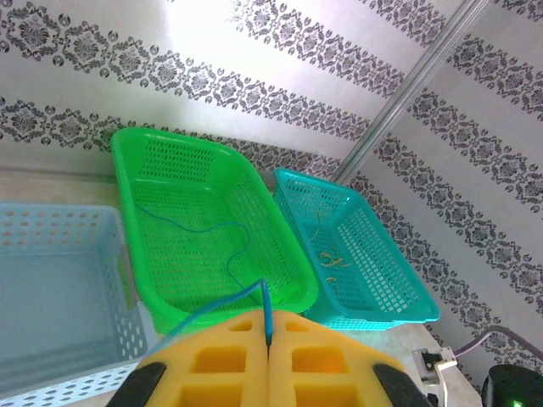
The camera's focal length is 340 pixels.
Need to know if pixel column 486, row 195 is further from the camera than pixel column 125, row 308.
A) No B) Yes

B

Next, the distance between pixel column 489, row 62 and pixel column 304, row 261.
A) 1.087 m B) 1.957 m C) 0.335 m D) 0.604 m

D

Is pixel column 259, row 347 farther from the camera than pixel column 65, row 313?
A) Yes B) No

B

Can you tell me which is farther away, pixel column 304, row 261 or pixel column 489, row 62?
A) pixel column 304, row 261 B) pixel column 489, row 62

B

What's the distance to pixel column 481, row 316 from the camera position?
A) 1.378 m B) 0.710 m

B

